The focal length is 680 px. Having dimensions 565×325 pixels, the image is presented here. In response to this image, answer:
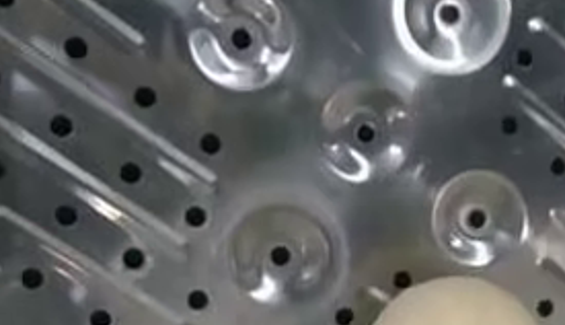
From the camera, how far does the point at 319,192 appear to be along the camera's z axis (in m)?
0.239

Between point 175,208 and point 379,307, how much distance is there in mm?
78

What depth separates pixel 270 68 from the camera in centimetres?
23.8

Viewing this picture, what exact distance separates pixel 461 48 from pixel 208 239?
11.0cm

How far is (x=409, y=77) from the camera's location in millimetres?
239

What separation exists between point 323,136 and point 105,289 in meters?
0.089

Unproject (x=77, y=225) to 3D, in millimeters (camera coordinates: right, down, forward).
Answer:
(-65, 21, 237)

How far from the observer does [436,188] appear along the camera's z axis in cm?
24.0

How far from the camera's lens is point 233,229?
0.782 ft

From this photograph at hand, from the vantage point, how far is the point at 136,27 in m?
0.235

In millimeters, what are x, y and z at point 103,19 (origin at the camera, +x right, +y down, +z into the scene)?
(-54, -44, 235)

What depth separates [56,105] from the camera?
0.235 m

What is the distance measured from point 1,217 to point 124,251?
1.50 inches

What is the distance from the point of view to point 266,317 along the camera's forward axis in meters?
0.239

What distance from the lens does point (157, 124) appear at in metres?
0.236

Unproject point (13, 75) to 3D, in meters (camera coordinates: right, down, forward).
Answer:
(-0.081, -0.026, 0.234)

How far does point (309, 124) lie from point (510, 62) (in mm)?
76
